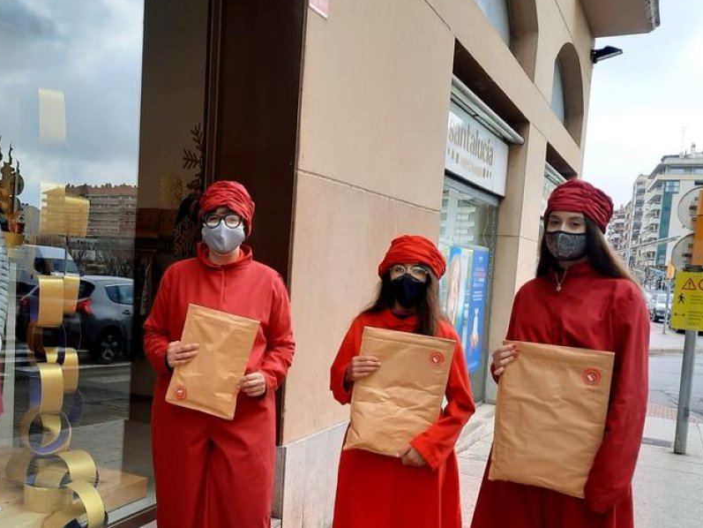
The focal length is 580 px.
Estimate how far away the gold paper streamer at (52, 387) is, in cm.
332.8
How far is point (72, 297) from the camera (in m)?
3.549
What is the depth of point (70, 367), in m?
3.428
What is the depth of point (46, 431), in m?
3.359
